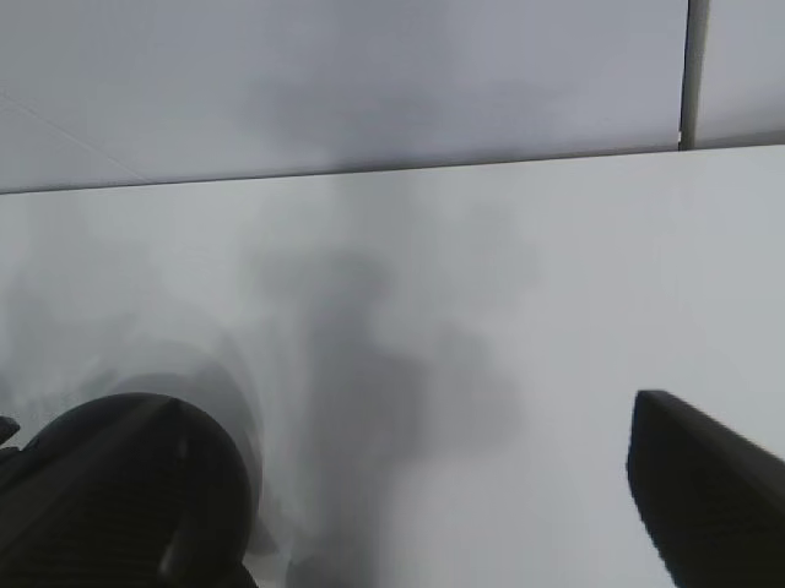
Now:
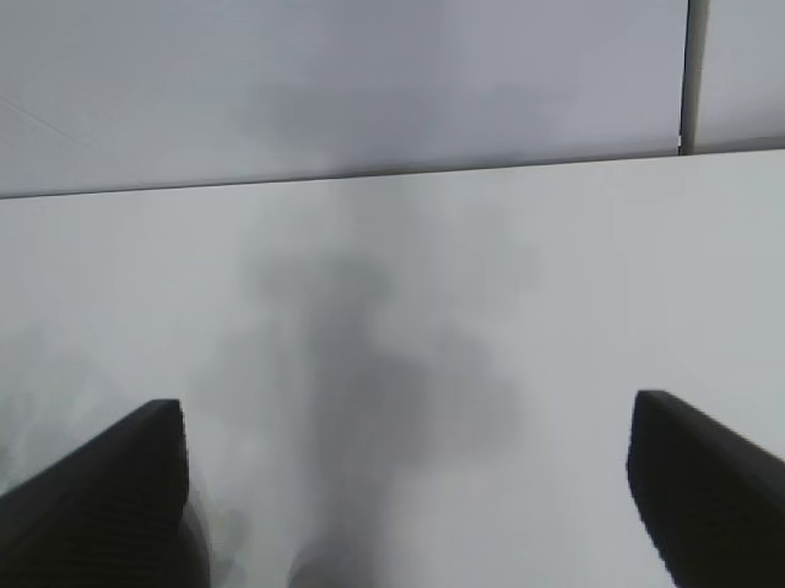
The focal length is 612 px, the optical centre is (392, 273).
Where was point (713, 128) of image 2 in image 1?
[713, 124]
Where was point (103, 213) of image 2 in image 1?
[104, 208]
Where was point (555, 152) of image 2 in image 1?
[555, 148]
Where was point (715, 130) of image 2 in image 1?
[716, 126]
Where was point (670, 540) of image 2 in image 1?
on the gripper
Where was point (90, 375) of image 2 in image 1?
[91, 369]
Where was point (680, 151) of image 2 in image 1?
[680, 146]
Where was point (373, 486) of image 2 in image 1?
[372, 481]
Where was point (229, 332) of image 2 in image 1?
[230, 327]
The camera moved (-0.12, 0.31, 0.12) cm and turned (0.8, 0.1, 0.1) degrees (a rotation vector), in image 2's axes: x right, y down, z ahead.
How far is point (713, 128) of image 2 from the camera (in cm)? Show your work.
In image 1: (713, 124)
Lens distortion: small
Without the rotation = (713, 124) rotated by (-0.8, -0.1, -0.1) degrees = (710, 133)
Parallax in y = 133 − 128 = 5 px, too small to triangulate
Depth ≈ 45.8 cm
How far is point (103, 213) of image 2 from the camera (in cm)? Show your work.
In image 1: (104, 208)
Lens distortion: small
Without the rotation = (104, 208) rotated by (-0.8, -0.1, -0.1) degrees = (103, 217)
Parallax in y = 217 − 213 = 4 px, too small to triangulate
Depth ≈ 61.8 cm
